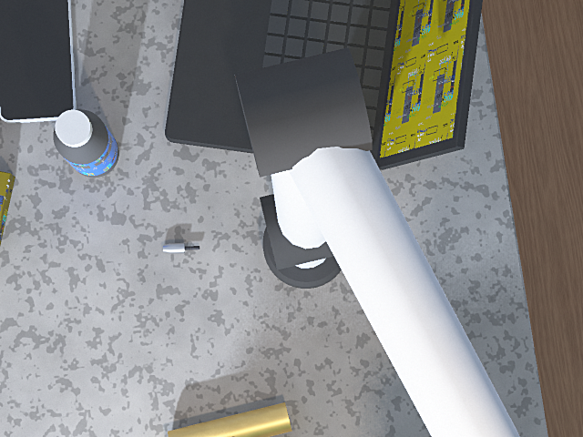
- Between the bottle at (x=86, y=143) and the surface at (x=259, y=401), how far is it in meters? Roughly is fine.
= 0.3
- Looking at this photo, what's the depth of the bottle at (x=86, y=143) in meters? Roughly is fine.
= 1.3
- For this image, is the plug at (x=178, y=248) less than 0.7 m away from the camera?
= no
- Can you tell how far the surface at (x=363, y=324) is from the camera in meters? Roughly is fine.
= 1.4
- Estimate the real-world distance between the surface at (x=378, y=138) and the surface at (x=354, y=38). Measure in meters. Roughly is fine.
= 0.1
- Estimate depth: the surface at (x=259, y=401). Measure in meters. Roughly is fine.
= 1.4
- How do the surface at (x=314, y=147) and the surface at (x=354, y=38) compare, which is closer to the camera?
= surface at (x=314, y=147)
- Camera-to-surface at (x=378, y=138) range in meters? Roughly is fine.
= 1.4
